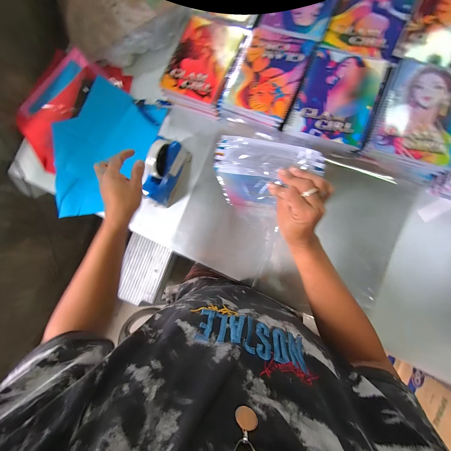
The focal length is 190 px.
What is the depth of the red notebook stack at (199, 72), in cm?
49.4
